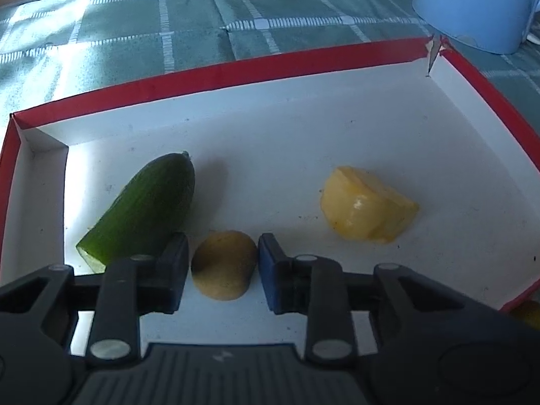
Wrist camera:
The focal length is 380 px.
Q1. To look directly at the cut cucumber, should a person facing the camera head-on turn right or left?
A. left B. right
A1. B

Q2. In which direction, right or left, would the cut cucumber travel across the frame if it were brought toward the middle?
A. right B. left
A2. A

